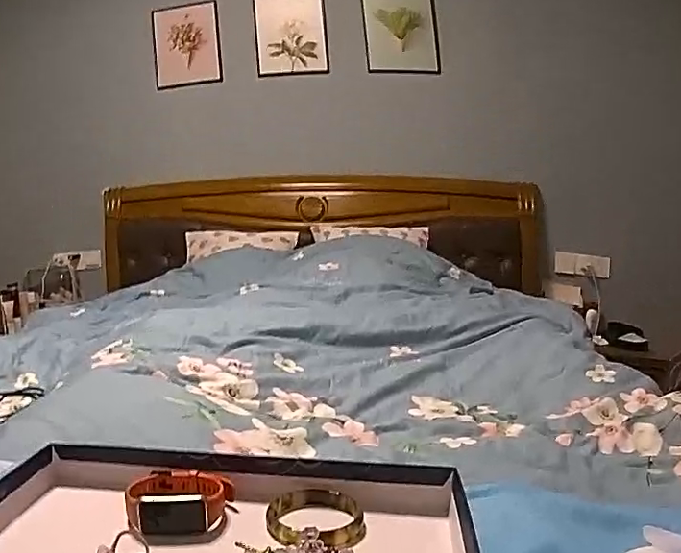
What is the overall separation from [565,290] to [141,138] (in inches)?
74.86

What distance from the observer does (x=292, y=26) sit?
7.808 feet

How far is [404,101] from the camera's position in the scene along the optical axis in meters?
2.379

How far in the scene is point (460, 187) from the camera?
2.344 m

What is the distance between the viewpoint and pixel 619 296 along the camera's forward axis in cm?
237.8

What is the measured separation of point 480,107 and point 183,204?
1296mm

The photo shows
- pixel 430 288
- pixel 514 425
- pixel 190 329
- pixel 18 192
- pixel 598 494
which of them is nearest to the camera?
pixel 598 494

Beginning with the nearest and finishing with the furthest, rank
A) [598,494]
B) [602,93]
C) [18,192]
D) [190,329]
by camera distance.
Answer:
[598,494] → [190,329] → [602,93] → [18,192]

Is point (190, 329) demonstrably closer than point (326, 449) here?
No

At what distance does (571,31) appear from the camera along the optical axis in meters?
2.270

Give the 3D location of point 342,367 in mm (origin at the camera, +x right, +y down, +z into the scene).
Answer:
(4, 172, 1119)

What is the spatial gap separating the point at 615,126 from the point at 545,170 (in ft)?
1.319

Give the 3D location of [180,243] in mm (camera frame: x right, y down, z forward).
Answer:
(-652, -150, 2399)

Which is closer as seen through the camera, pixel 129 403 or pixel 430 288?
pixel 129 403

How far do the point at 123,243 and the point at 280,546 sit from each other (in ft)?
7.610

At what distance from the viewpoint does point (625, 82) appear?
226.7cm

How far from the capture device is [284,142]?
2.438 meters

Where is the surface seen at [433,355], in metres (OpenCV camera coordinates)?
(0.195, 0.157, 1.220)

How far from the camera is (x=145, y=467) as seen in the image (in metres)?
0.383

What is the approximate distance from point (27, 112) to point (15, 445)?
2.458 metres

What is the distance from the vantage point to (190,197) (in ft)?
7.941

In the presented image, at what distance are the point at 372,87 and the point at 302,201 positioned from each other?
1.886ft

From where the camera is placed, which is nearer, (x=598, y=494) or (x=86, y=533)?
(x=86, y=533)
